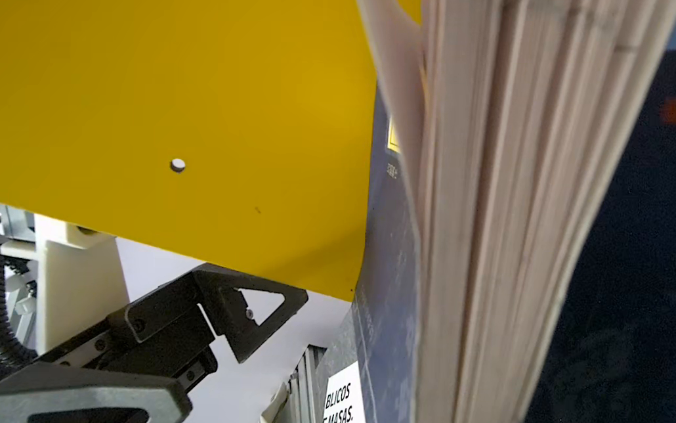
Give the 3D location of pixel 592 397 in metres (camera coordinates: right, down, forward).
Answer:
(0.063, 0.043, 0.099)

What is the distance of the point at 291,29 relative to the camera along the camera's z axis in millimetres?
209

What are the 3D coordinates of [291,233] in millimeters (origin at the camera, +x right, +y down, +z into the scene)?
(-21, 10, 232)

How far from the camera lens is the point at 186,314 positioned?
31.2 centimetres

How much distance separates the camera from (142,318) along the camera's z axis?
11.28 inches

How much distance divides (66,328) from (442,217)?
270 millimetres

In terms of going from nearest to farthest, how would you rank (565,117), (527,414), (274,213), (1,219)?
1. (565,117)
2. (527,414)
3. (274,213)
4. (1,219)

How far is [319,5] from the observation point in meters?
0.210

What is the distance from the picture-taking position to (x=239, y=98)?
211 millimetres

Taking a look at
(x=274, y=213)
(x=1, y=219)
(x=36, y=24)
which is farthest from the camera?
(x=1, y=219)

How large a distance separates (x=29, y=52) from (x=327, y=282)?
15.0cm

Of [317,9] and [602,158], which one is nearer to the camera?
[602,158]

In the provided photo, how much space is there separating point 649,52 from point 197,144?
0.189 m

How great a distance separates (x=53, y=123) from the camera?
19.9cm

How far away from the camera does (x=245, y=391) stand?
81.4 cm

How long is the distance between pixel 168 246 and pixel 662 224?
19.8 cm

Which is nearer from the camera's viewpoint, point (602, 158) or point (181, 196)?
point (602, 158)

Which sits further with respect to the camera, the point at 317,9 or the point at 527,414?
the point at 317,9

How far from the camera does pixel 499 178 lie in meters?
0.055

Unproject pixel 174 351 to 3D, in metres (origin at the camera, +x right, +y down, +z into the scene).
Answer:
(-0.097, 0.082, 0.303)

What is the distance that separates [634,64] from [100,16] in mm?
197

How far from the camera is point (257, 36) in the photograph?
0.207 m

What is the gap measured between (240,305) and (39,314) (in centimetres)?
10.3
